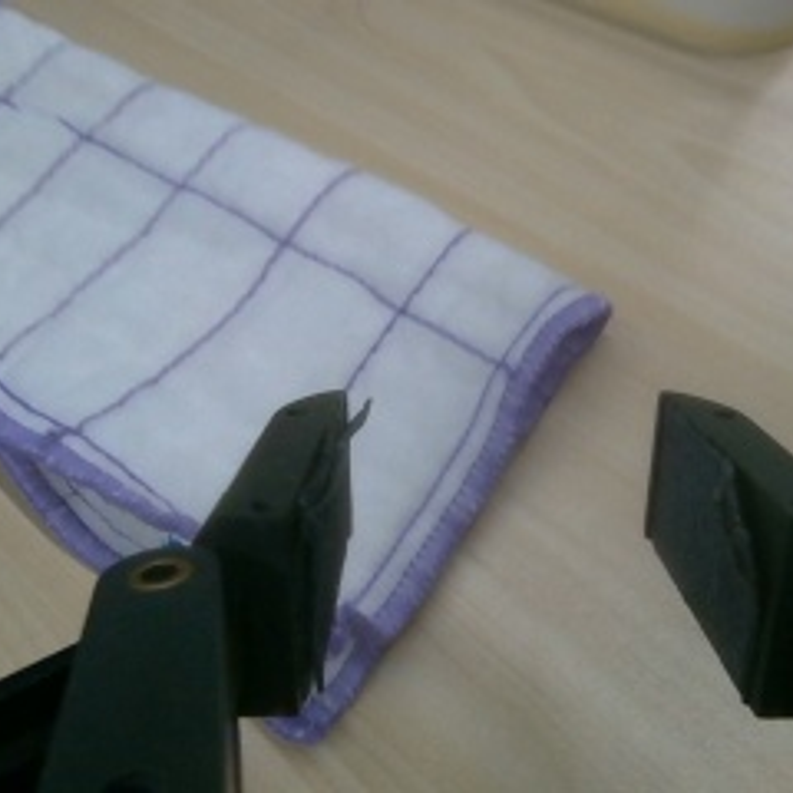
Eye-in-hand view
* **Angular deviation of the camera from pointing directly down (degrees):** 33
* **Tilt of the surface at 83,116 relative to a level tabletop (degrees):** 14
